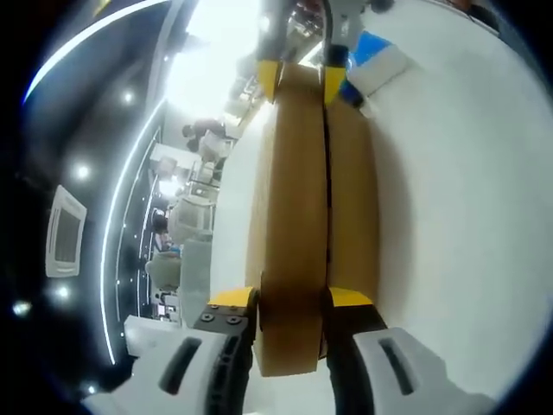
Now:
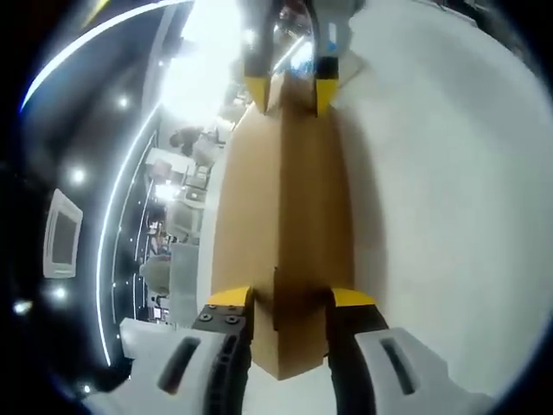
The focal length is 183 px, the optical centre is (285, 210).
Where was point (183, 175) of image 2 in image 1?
[189, 171]
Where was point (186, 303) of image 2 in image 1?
[193, 300]
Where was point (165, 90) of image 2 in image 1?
[170, 85]
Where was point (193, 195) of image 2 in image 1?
[199, 191]
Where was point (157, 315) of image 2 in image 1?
[161, 312]
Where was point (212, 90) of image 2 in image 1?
[218, 86]
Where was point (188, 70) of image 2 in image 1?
[194, 65]
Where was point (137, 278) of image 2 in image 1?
[141, 275]
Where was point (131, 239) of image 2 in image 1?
[136, 236]
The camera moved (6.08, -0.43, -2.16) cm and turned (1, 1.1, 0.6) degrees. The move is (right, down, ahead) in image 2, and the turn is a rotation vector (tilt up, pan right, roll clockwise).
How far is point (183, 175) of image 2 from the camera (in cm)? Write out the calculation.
Same point in image 1: (189, 171)
Lens distortion: too large to triangulate
Estimated depth ≈ 346.1 cm
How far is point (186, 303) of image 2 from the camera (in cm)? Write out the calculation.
Same point in image 1: (193, 300)
Lens distortion: too large to triangulate
Estimated depth ≈ 82.8 cm
